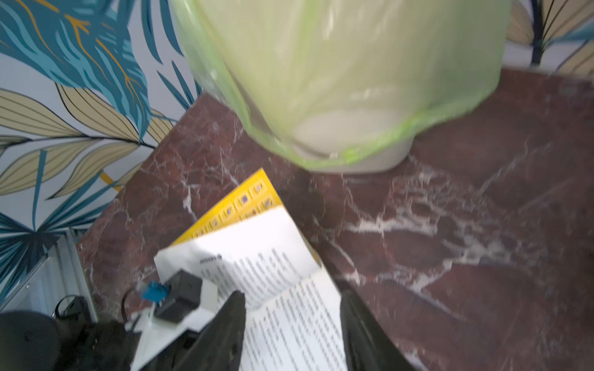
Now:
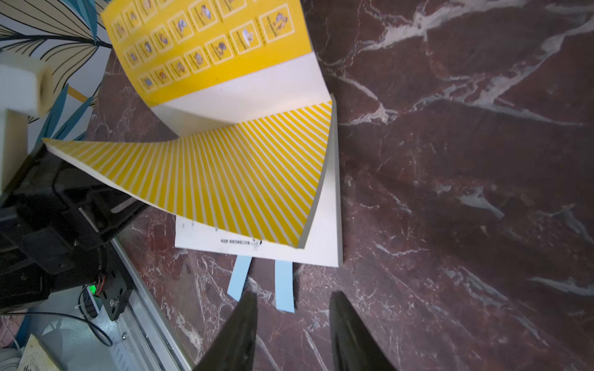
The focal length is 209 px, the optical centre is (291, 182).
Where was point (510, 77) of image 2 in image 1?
[428, 276]
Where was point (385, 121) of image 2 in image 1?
[358, 282]
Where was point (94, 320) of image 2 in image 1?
out of view
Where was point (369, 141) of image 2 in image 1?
hidden
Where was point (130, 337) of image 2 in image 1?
out of view
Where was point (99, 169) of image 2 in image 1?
hidden
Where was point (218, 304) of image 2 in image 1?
out of view
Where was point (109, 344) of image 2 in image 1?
out of view
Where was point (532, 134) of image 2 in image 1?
[442, 318]
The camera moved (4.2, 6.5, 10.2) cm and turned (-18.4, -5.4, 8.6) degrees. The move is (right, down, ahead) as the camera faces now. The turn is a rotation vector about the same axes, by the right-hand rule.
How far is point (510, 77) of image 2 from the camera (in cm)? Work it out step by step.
In image 1: (428, 276)
Lens distortion: small, but non-square pixels can throw off triangulation
Estimated depth: about 14.3 cm
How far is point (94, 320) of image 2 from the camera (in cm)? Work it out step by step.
In image 1: out of view, so can't triangulate
Estimated depth: about 37.0 cm
